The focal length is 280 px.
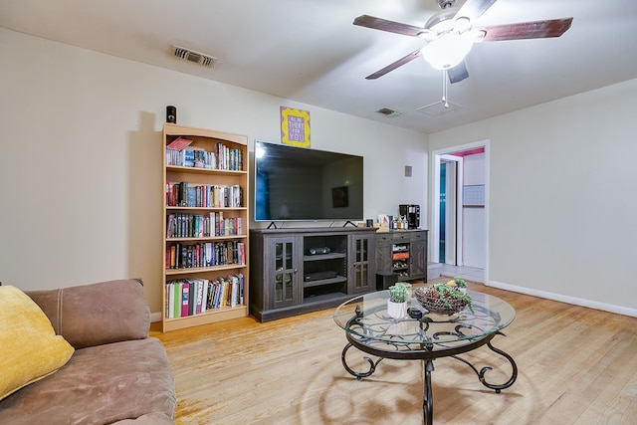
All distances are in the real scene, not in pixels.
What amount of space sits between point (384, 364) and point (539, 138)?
3.55m

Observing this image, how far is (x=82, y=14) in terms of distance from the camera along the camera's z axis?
81.1 inches

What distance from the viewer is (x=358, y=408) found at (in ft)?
5.01

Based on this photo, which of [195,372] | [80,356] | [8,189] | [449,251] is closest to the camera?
[80,356]

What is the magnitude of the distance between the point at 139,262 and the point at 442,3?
321 cm

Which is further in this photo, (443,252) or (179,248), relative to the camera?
(443,252)

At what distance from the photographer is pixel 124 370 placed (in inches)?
44.3

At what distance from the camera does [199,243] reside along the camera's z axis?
290 centimetres

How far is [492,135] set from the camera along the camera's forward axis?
417 cm

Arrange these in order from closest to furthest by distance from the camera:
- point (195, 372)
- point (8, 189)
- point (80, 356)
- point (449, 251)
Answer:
1. point (80, 356)
2. point (195, 372)
3. point (8, 189)
4. point (449, 251)

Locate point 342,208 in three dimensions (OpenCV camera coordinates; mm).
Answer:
(317, -52, 3707)

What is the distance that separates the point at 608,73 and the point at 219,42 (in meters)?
3.75

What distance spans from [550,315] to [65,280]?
4650 millimetres

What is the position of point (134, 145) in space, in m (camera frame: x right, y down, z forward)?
(-1.74, -0.63, 2.71)

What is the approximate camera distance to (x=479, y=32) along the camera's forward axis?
1.65 m

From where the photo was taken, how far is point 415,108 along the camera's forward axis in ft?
12.5

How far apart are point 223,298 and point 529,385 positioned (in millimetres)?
2536

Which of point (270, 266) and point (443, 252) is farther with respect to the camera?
point (443, 252)

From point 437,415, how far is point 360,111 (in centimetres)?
348

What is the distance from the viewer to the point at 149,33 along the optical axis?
227 cm

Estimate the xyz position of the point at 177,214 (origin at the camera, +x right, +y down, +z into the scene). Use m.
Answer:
(-1.35, 0.02, 2.74)

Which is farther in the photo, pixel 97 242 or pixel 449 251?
pixel 449 251

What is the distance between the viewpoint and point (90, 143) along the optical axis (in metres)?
2.53
